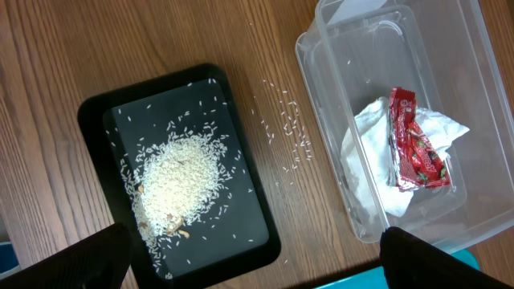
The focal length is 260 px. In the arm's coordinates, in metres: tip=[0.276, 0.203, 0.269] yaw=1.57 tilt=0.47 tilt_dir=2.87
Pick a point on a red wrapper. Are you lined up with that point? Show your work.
Red wrapper: pixel (418, 169)
Spot straight below the gripper: (230, 168)
Gap right in the picture ~ 0.237 m
Gap up in the picture ~ 0.004 m
Picture right, in the arm's axes = (cos(yaw), sin(yaw)) = (cos(1.57), sin(1.57)) = (0.001, 1.000)
Picture up, in the arm's axes = (-sin(yaw), cos(yaw)) = (-1.000, 0.001)
Move = gap right * picture right + gap up * picture up = 0.237 * (0.001, 1.000) + 0.004 * (-1.000, 0.001) = (-0.004, 0.237) m
Target = tip + move = (0.276, 0.203) + (-0.004, 0.237) = (0.272, 0.440) m
Length of the move = sqrt((-0.004)**2 + 0.237**2) = 0.237 m
Lined up (within 0.02 m)? 0.237 >= 0.02, so no
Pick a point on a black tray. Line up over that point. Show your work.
Black tray: pixel (222, 257)
Spot straight below the gripper: (230, 168)
Gap right in the picture ~ -0.011 m
Gap up in the picture ~ -0.127 m
Picture right, in the arm's axes = (cos(yaw), sin(yaw)) = (cos(1.57), sin(1.57)) = (0.001, 1.000)
Picture up, in the arm's axes = (-sin(yaw), cos(yaw)) = (-1.000, 0.001)
Move = gap right * picture right + gap up * picture up = -0.011 * (0.001, 1.000) + (-0.127) * (-1.000, 0.001) = (0.127, -0.011) m
Target = tip + move = (0.276, 0.203) + (0.127, -0.011) = (0.403, 0.192) m
Length of the move = sqrt(0.127**2 + (-0.011)**2) = 0.127 m
Lined up before moving (within 0.02 m)? 0.127 >= 0.02, so no
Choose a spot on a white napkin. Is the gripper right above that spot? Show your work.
White napkin: pixel (442, 128)
Spot straight below the gripper: (230, 168)
Gap right in the picture ~ 0.277 m
Gap up in the picture ~ 0.057 m
Picture right, in the arm's axes = (cos(yaw), sin(yaw)) = (cos(1.57), sin(1.57)) = (0.001, 1.000)
Picture up, in the arm's axes = (-sin(yaw), cos(yaw)) = (-1.000, 0.001)
Move = gap right * picture right + gap up * picture up = 0.277 * (0.001, 1.000) + 0.057 * (-1.000, 0.001) = (-0.057, 0.277) m
Target = tip + move = (0.276, 0.203) + (-0.057, 0.277) = (0.219, 0.480) m
Length of the move = sqrt((-0.057)**2 + 0.277**2) = 0.283 m
Lined up (within 0.02 m)? 0.283 >= 0.02, so no
